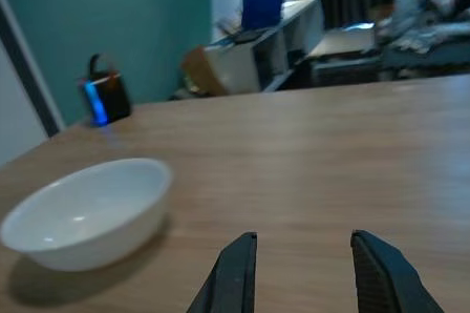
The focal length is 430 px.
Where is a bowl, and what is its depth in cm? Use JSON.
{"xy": [88, 212], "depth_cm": 38.9}
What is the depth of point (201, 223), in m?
0.363
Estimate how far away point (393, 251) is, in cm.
9.2
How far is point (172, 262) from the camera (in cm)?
32.4
